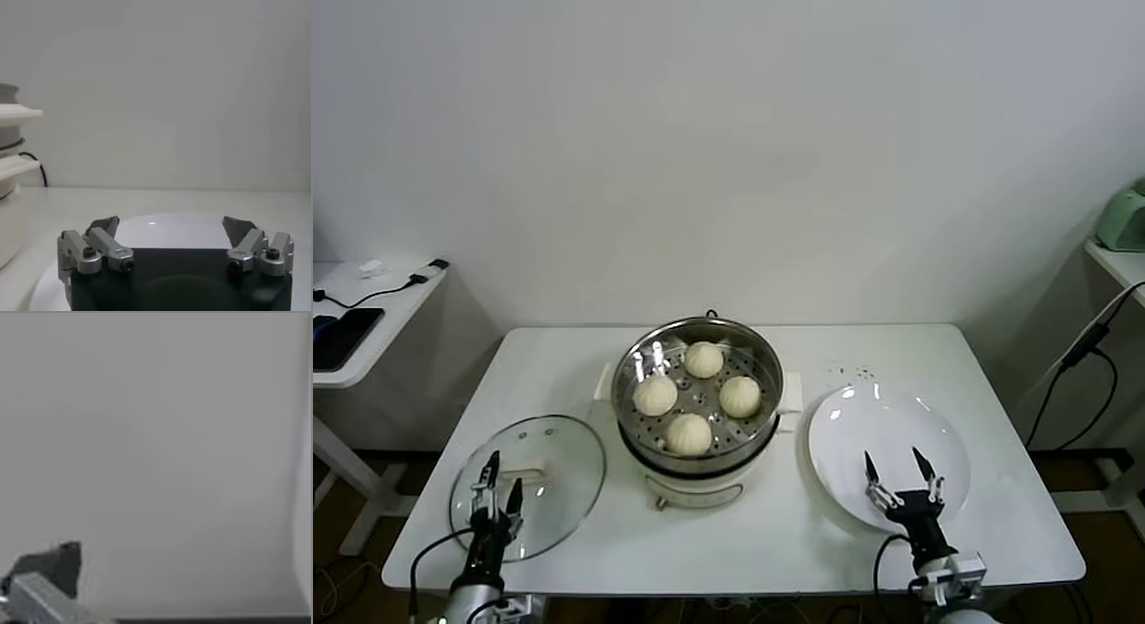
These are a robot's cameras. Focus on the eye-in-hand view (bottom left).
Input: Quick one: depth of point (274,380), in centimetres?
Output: 65.2cm.
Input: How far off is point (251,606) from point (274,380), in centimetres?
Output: 24.0cm.
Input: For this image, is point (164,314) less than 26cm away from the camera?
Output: Nope.
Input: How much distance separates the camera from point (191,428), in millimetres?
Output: 670mm.
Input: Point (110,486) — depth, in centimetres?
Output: 69.3cm.
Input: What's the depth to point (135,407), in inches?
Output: 26.2in.
